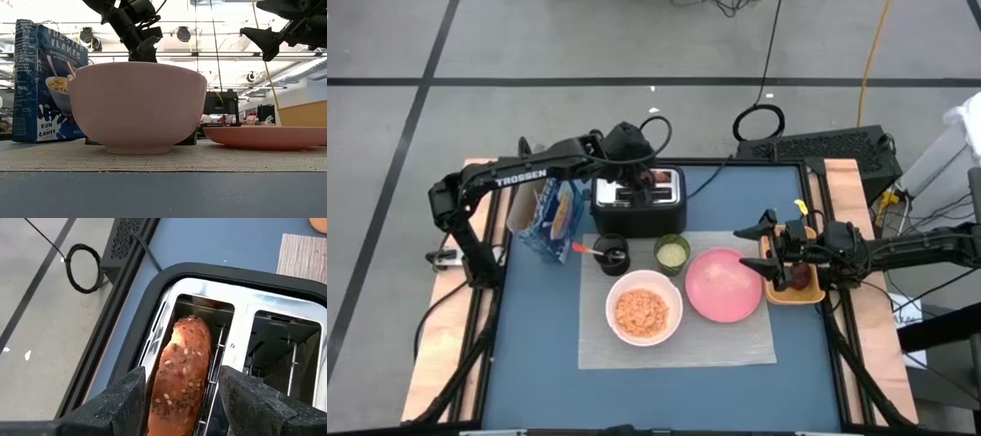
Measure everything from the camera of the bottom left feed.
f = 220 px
Straight-line range from the fingertips to the seeded bread roll at pixel (x=179, y=381): 10 mm.
